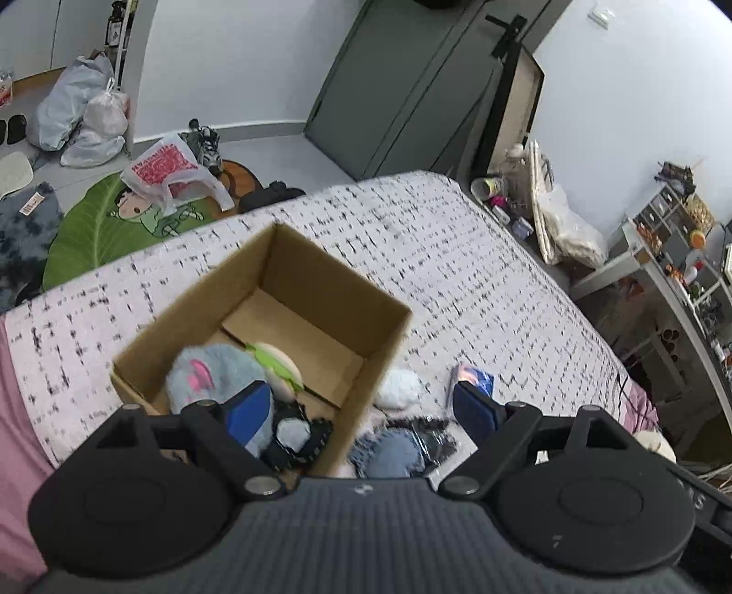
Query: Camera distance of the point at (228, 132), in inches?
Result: 49.2 in
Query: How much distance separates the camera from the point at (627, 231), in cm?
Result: 73.9 cm
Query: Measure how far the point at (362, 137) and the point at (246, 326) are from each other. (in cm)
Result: 136.1 cm
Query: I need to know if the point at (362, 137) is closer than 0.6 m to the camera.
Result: nope
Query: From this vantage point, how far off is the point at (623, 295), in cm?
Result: 84.6 cm
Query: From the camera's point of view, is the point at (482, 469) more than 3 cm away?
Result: yep
